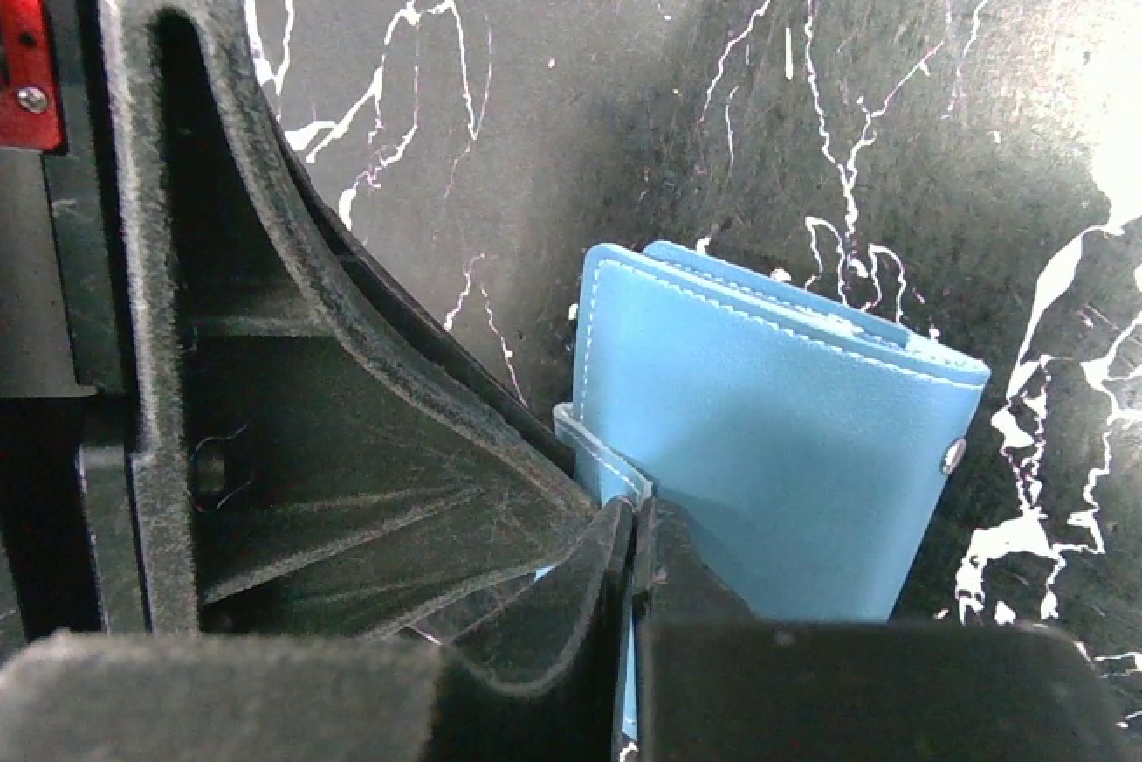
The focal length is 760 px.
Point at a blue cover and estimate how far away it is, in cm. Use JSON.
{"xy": [769, 406], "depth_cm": 13.4}
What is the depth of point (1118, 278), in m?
0.12
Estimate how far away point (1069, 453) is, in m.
0.13
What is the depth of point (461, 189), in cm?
17.9
